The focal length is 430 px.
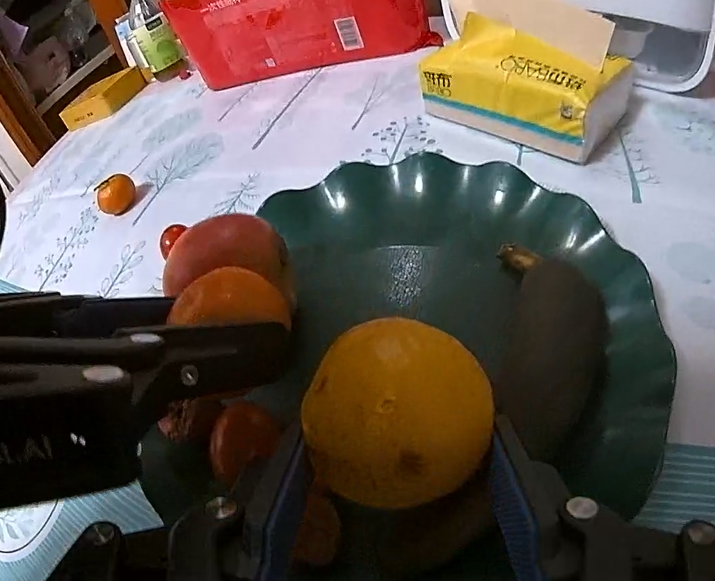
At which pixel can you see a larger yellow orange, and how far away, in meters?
(397, 415), 0.092 meters

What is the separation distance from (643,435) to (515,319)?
0.226 ft

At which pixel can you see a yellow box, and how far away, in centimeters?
(103,106), 59.6 centimeters

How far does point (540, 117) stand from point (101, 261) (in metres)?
0.36

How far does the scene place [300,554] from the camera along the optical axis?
0.12 metres

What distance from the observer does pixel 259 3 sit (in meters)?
0.36

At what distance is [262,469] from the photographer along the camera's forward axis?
89 millimetres

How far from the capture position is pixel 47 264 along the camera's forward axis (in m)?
0.36

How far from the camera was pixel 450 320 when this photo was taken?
191 mm

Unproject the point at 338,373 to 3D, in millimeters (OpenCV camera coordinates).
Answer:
(-5, 20, 103)

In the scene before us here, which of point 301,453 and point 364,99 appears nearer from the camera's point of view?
point 301,453

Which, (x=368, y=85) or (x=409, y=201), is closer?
(x=409, y=201)

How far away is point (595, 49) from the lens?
230mm

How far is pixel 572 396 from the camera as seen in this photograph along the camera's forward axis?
128mm

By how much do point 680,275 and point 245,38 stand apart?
464 mm

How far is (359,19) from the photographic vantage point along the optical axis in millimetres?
374

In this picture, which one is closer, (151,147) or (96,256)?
(96,256)

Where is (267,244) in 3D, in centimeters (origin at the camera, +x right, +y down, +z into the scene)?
(-3.8, -2.0, 17.8)

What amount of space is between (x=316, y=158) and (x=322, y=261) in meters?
0.11
